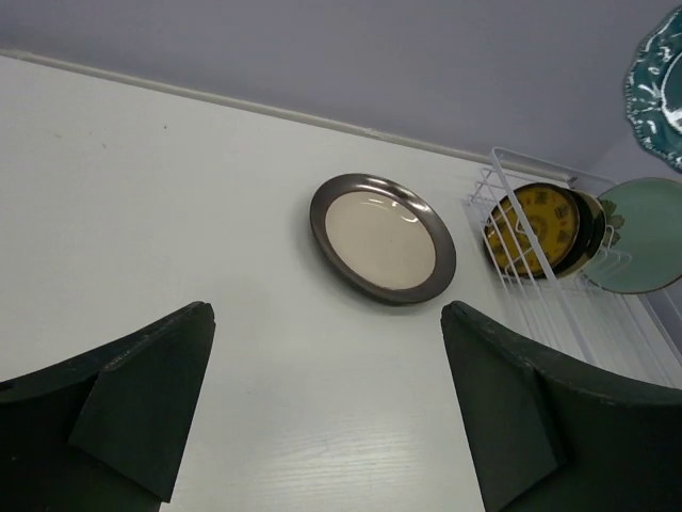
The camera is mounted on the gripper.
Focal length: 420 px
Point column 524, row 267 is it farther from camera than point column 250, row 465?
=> Yes.
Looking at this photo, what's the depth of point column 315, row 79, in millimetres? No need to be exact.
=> About 686 millimeters.
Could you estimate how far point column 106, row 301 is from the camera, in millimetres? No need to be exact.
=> About 407 millimeters.
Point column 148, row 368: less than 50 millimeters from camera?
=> No.
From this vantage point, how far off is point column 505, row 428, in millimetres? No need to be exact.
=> About 95 millimeters.
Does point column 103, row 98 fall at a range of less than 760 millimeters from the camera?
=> Yes.
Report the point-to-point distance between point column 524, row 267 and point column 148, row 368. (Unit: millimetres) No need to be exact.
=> About 606 millimeters.
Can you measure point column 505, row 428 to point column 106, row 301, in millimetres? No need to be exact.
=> About 413 millimeters.
